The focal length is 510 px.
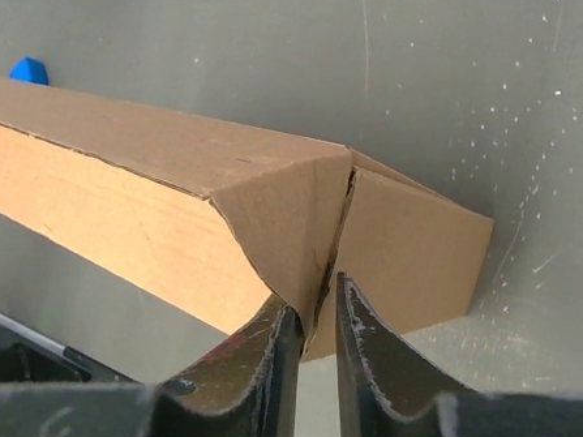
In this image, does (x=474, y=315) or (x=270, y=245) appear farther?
(x=474, y=315)

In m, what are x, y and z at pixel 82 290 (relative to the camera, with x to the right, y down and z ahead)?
(-0.202, 0.070, 0.512)

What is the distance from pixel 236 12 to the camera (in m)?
0.433

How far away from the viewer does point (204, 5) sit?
45.6 cm

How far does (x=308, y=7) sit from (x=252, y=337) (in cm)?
34.7

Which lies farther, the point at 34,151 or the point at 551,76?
the point at 551,76

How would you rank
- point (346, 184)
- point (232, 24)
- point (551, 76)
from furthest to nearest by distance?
point (232, 24), point (551, 76), point (346, 184)

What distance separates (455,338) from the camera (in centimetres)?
30.4

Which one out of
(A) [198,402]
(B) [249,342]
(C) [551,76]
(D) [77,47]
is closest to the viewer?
(A) [198,402]

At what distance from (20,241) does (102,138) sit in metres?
0.469

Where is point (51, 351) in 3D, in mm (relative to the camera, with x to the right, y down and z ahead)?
(-236, 131, 521)

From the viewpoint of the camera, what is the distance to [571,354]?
0.267 m

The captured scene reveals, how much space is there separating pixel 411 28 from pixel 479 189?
12.2 cm

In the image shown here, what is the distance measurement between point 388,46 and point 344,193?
0.746 feet

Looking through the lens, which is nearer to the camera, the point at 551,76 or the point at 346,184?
the point at 346,184

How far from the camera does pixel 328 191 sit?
15.2 centimetres

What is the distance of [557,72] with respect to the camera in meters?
0.284

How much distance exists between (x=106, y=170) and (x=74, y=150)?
0.035m

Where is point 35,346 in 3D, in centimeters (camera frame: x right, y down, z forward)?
(-25.4, 12.8, 52.9)

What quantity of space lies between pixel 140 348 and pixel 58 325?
0.404 ft

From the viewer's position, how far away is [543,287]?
10.95 inches

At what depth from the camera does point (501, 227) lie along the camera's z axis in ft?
0.966

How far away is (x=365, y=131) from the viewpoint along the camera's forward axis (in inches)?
13.87
